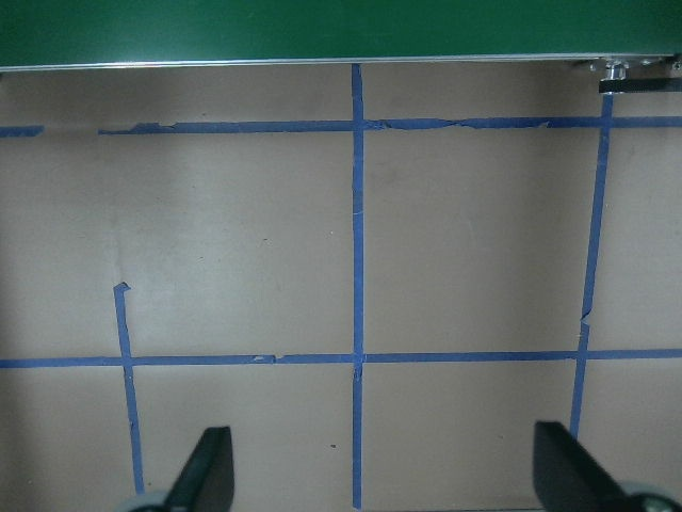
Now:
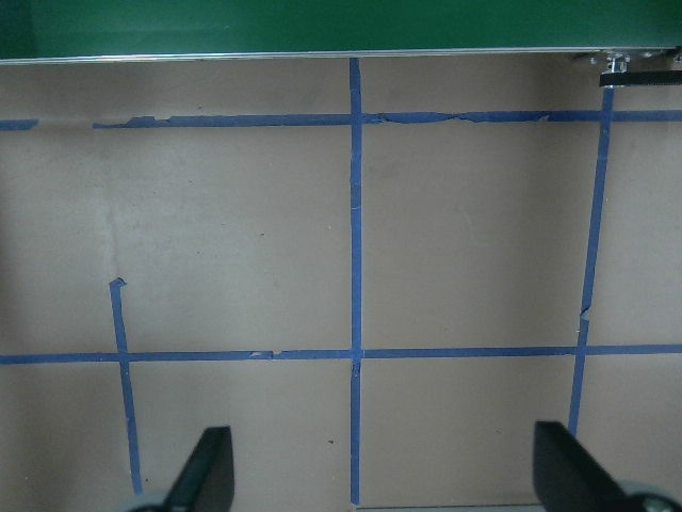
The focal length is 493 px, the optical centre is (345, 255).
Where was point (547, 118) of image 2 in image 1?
[547, 125]
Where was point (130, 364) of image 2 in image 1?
[133, 368]
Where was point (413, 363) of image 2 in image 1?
[415, 367]
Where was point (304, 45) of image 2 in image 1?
[307, 52]
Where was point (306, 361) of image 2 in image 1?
[308, 365]
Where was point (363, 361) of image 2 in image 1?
[365, 365]
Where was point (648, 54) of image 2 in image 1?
[647, 62]
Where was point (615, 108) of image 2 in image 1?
[614, 114]
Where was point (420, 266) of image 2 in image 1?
[421, 270]
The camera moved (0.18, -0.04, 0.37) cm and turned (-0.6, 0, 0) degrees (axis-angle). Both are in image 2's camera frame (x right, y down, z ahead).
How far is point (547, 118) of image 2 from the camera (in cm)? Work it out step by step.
Same point in image 1: (547, 125)
Lens distortion: small
Without the rotation = (547, 125) rotated by (0.6, 0, 0) degrees = (548, 119)
Shift in x = 548 − 547 = 1 px, too small to triangulate
Estimated depth ≈ 47.4 cm
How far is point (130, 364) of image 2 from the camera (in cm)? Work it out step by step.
Same point in image 1: (133, 368)
Lens distortion: small
Without the rotation = (133, 368) rotated by (0.6, 0, 0) degrees = (133, 363)
Shift in x = 133 − 130 = 3 px, too small to triangulate
Estimated depth ≈ 52.5 cm
